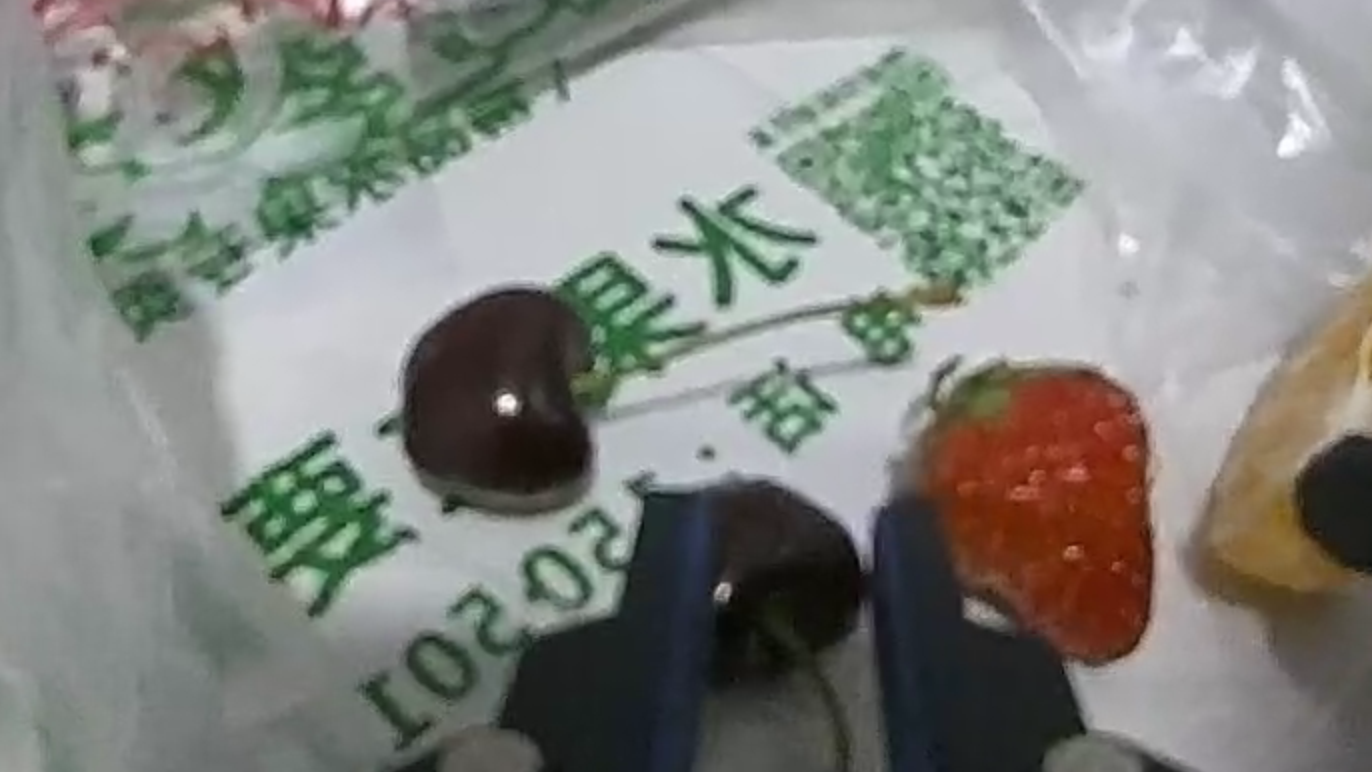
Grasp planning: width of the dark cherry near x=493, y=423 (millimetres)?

23 millimetres.

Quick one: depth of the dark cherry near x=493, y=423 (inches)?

5.7 inches.

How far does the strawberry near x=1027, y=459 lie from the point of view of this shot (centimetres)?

14.1 centimetres.

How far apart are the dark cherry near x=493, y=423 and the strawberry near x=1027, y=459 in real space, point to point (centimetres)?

6.4 centimetres.

